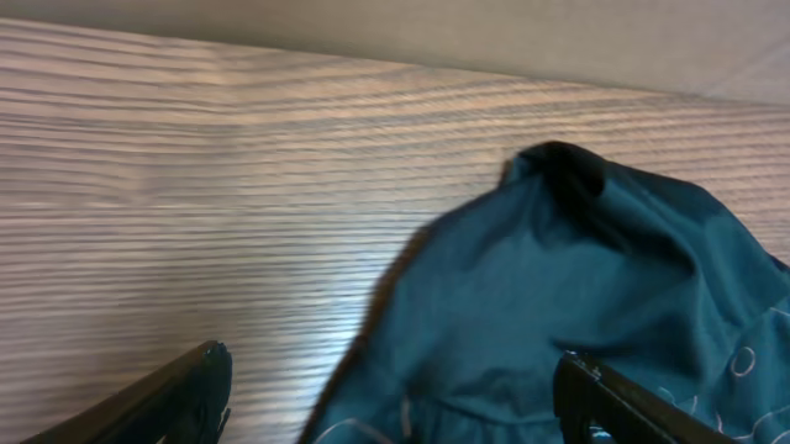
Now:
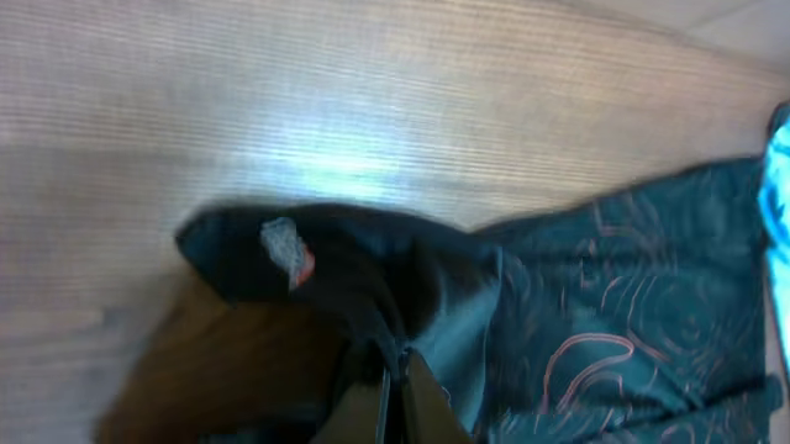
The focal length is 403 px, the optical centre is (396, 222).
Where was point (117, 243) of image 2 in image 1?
out of view
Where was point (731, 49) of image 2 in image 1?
out of view
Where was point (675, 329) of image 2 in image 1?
out of view
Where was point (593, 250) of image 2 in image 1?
out of view
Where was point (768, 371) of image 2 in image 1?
out of view
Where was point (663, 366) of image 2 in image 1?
out of view
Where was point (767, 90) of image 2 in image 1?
out of view
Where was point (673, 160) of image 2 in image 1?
out of view
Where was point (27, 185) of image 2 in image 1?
out of view
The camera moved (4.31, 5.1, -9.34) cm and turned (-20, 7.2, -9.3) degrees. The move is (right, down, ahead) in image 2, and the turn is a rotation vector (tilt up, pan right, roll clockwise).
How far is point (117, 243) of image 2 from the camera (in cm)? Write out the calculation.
In image 1: out of view, so can't triangulate
Depth by eye ~ 22.4 cm
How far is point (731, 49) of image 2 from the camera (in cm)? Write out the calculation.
In image 1: out of view, so can't triangulate
Depth by eye ~ 40.8 cm
